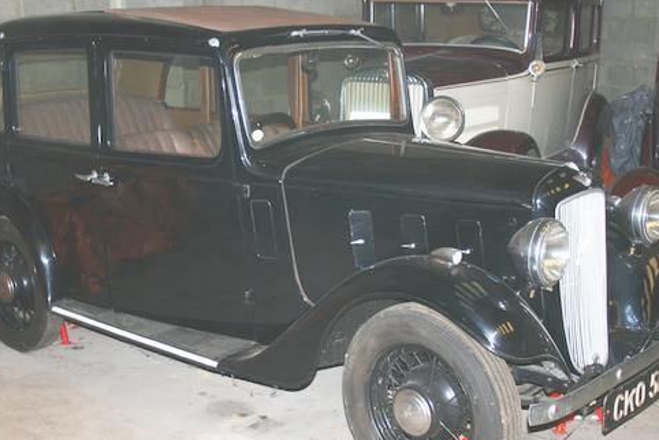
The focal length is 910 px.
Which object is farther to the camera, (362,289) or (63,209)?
(63,209)

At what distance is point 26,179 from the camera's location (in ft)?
14.8

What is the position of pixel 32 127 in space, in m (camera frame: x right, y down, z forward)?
(-1.47, -0.46, 4.49)

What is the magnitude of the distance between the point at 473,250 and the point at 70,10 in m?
4.34

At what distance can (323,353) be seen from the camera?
11.5 ft

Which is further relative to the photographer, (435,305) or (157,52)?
(157,52)

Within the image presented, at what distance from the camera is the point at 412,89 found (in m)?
5.62

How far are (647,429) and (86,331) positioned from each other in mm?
2979

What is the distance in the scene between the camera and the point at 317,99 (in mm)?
3985

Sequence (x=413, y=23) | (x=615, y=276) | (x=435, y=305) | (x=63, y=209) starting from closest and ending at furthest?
(x=435, y=305)
(x=615, y=276)
(x=63, y=209)
(x=413, y=23)

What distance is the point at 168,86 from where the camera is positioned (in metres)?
4.12

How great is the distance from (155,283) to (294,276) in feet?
2.51

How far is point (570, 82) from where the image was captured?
734 centimetres

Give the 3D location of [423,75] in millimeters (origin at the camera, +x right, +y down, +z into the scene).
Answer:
(605, -932, 5931)

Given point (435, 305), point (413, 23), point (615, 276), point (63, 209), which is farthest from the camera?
point (413, 23)

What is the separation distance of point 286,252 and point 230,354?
0.49 meters

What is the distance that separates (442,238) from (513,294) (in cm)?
37

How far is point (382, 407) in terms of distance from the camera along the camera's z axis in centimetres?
332

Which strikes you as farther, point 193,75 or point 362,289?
point 193,75

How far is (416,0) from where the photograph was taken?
6980 millimetres

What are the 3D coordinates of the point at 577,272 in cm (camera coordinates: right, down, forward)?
(89, 19, 329)

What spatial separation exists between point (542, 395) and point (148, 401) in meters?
1.80

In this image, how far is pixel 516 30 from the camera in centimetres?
673
